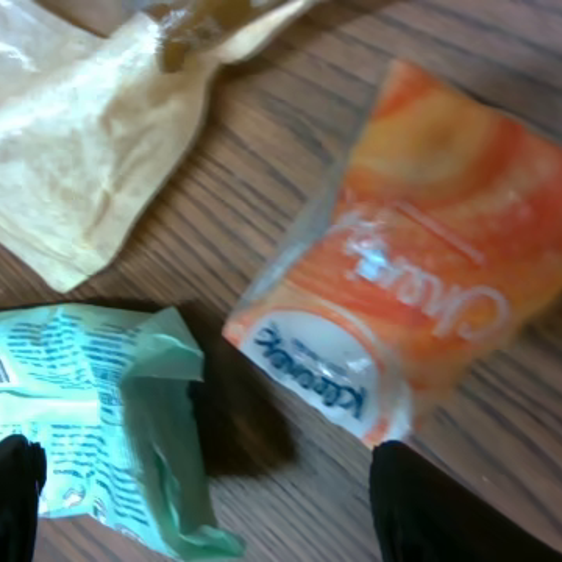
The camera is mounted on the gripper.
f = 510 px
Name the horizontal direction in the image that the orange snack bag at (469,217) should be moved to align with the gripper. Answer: left
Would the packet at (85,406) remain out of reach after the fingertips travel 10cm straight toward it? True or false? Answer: False.
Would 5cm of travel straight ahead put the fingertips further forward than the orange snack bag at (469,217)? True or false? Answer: True.
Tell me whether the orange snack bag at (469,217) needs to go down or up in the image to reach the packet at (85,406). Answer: down
